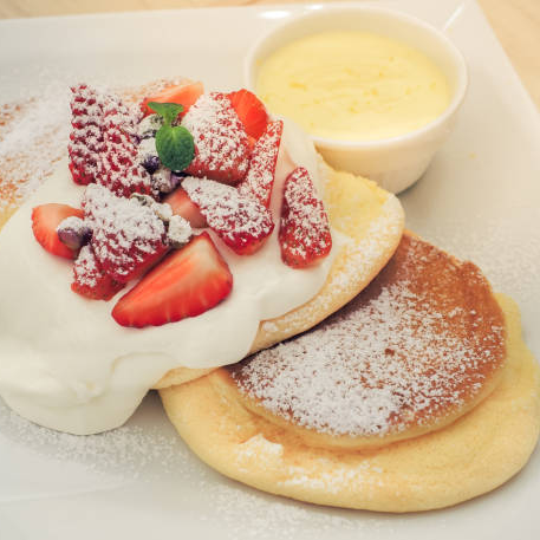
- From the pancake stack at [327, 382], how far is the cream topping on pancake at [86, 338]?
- Around 7.2 centimetres.
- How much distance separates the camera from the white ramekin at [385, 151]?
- Around 35.3 centimetres.
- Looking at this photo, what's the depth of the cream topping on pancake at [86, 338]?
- Around 29.1 centimetres.
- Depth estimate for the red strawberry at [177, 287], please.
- Around 28.6 centimetres.
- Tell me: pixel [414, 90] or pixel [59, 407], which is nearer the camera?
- Pixel [59, 407].
